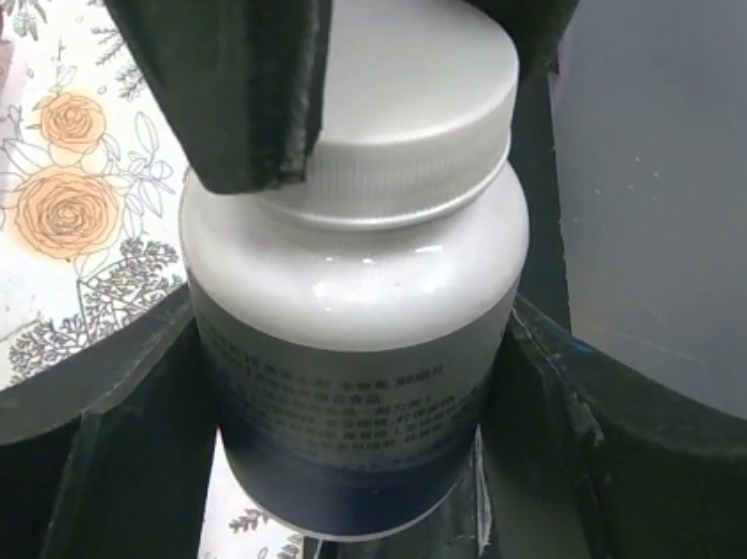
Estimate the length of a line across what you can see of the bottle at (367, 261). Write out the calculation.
Actual size ≈ 4.6 cm
Edges: (182, 208), (511, 303)
Size in pixels = √((511 - 182)² + (303 - 208)²) = 342 px
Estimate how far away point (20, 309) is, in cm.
26.0
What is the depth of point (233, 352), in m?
0.095
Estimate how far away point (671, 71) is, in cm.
45.4
